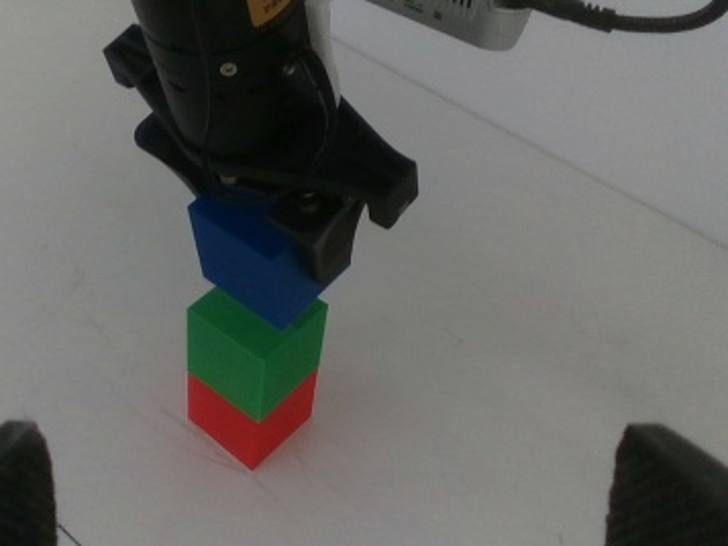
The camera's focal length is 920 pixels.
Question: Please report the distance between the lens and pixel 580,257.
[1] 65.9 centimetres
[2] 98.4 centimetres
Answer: 1

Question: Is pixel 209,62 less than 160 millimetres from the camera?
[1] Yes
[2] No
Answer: 2

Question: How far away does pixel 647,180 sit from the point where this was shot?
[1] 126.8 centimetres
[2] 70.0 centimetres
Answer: 2

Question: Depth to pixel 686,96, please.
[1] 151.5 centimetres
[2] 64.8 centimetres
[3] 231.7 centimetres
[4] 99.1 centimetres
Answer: 2

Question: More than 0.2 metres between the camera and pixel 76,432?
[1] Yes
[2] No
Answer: 1

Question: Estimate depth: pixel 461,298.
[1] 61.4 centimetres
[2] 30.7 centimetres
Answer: 1

